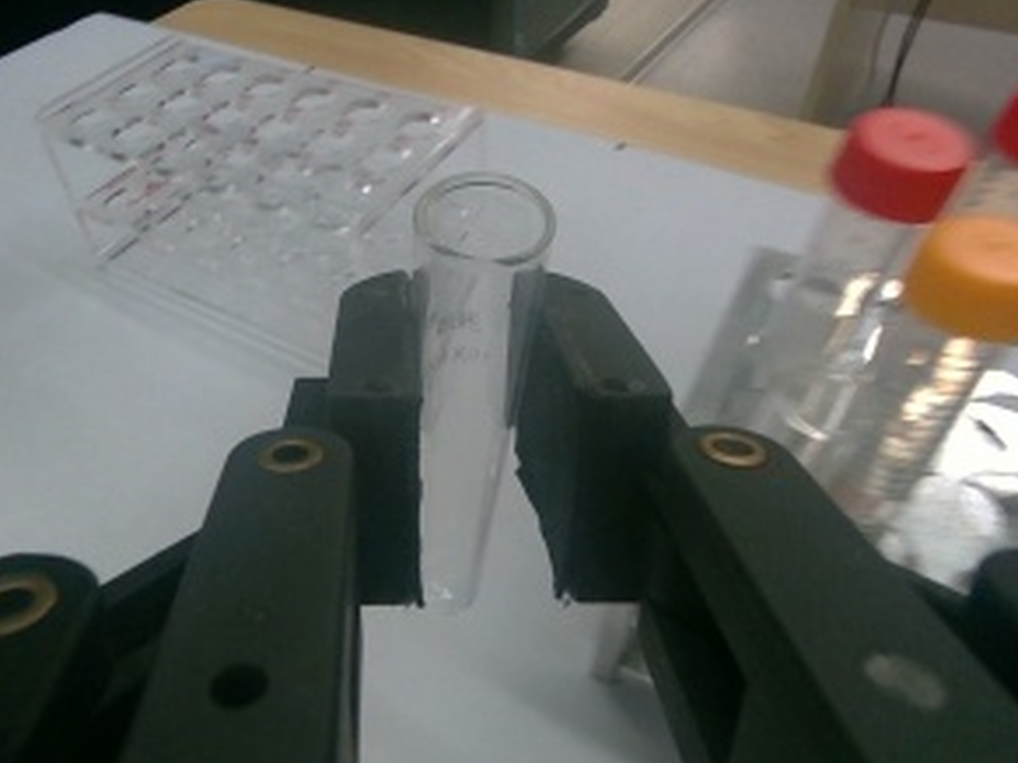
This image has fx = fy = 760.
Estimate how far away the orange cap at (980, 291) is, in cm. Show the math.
Actual span ≈ 2.1 cm
Edges: (959, 335), (1016, 222)
Span in the image = √((1016 - 959)² + (335 - 222)²) = 127 px
Distance from the camera = focal length · actual span / span in the image = 760 · 2.1 / 127 = 12.6 cm
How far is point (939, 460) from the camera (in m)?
0.154
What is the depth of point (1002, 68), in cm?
183.6
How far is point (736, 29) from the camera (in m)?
2.045
